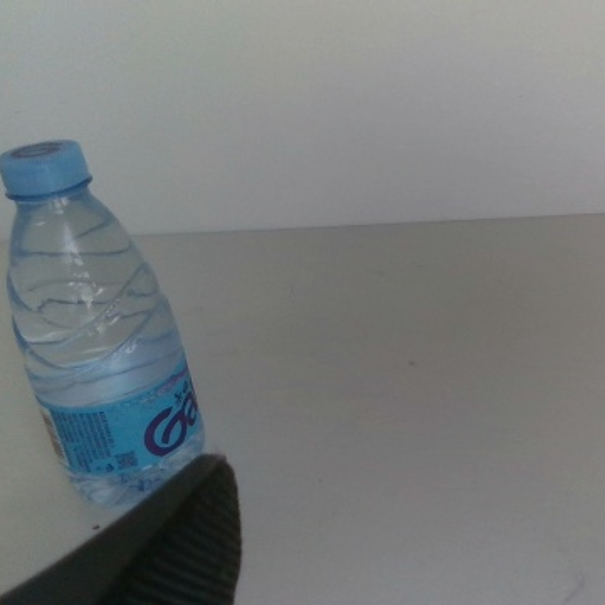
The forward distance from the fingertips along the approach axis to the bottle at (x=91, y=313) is 184 mm.
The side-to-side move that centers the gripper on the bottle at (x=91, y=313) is 137 mm to the left.
